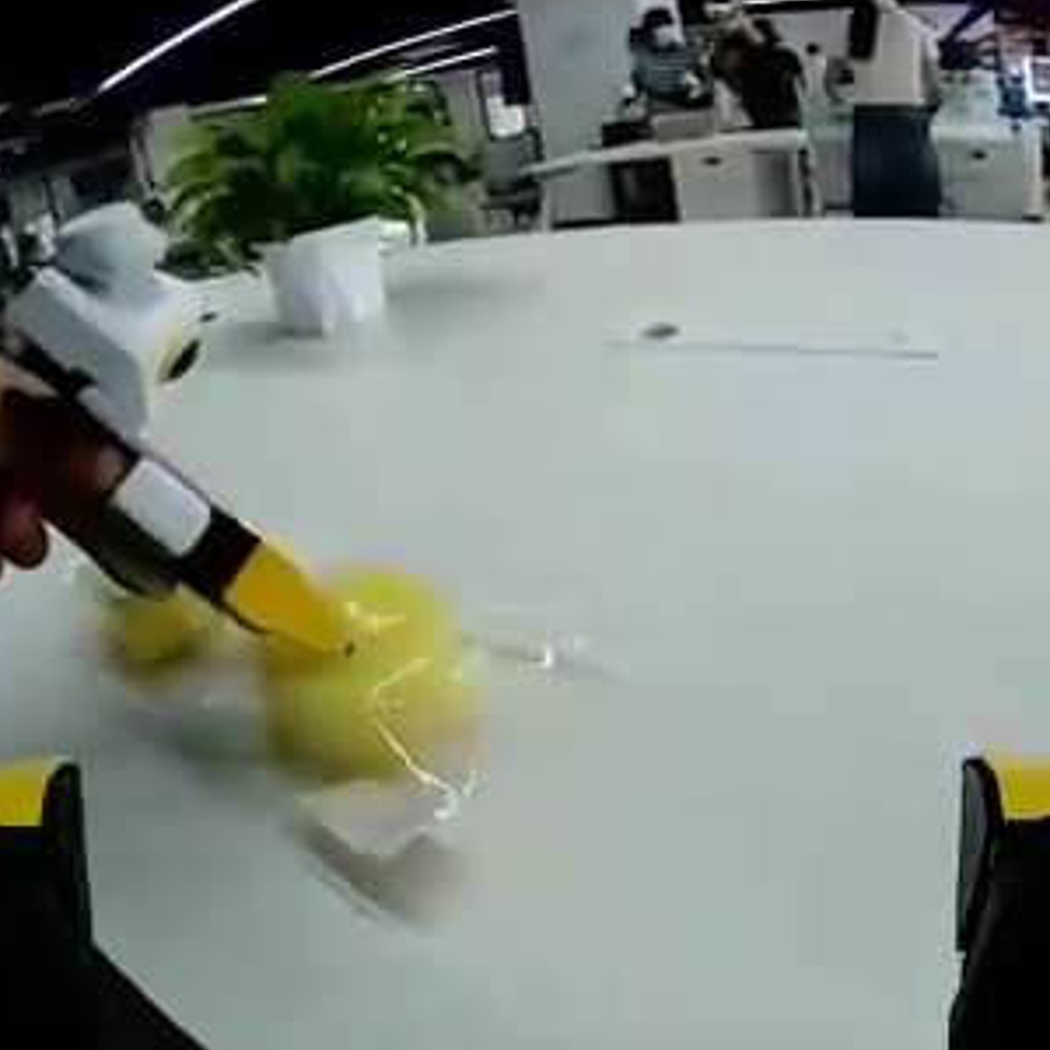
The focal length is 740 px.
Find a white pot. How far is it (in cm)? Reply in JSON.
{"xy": [327, 278], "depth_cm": 85.2}
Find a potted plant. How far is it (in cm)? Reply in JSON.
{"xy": [288, 183], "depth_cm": 77.0}
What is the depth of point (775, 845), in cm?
18.5
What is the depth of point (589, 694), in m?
0.263
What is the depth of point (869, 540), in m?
0.316
